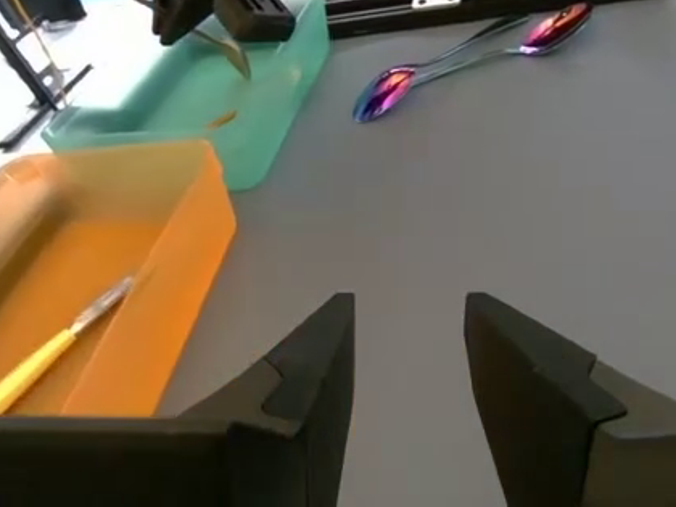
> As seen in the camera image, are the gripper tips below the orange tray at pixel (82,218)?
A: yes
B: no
A
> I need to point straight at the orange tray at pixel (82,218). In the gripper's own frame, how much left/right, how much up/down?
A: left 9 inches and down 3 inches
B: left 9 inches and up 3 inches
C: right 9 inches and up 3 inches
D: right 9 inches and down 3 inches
A
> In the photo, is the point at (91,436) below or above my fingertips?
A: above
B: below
B
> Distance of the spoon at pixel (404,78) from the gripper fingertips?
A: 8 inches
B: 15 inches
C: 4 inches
B
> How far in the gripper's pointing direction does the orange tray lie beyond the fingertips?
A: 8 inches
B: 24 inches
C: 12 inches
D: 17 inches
C
